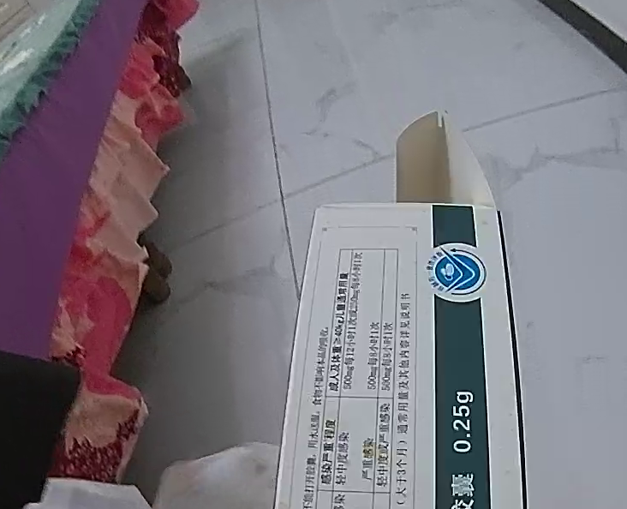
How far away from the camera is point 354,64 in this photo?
1287 mm

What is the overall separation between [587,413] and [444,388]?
624 millimetres

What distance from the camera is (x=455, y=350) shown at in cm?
8.8

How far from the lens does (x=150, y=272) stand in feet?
3.103

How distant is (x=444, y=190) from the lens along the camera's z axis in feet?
0.409

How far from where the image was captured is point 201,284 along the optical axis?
0.981 meters

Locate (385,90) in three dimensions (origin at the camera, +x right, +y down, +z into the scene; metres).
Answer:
(0.152, -0.378, 1.162)

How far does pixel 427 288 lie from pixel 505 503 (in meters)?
0.042

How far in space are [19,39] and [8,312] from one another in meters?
0.805

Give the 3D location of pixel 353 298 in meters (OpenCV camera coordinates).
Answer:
(0.007, 0.008, 0.099)

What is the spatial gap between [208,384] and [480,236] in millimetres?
788

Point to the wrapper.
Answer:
[211, 506]

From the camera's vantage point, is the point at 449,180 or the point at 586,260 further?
the point at 586,260

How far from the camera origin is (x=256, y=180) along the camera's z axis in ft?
3.649

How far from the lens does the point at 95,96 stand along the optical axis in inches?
33.83

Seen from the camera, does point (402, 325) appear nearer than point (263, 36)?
Yes

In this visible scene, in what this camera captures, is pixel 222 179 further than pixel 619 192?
Yes

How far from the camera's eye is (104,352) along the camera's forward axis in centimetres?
68.1
